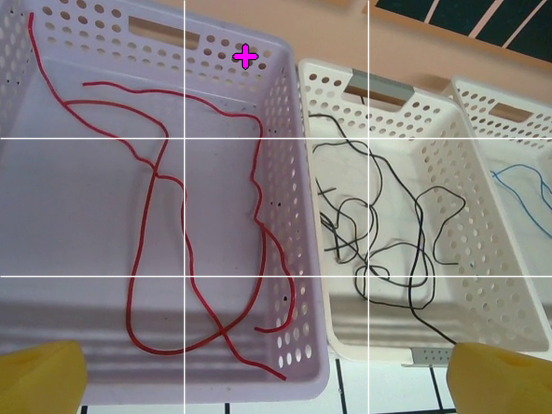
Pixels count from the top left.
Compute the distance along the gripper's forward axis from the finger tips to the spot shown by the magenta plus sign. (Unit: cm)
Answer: 35.3 cm.
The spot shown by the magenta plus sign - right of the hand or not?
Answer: No.
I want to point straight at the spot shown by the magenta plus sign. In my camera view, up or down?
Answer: Up.
